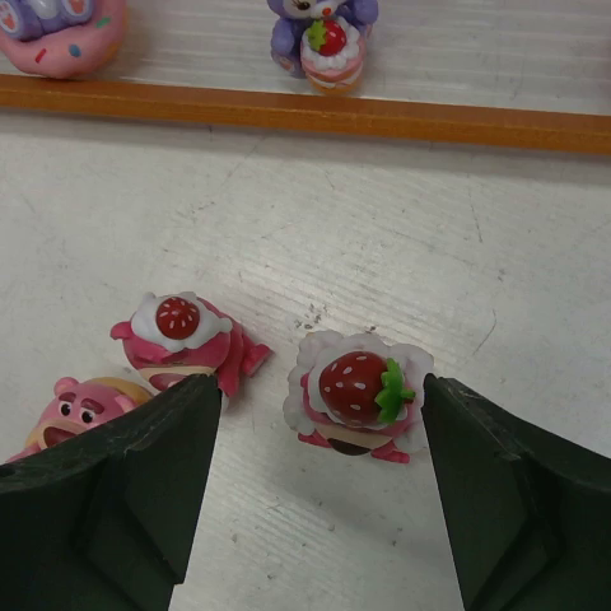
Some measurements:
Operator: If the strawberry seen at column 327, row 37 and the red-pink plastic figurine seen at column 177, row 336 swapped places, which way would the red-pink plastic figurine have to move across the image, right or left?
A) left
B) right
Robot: B)
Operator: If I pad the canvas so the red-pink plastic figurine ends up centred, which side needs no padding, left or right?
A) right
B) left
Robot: A)
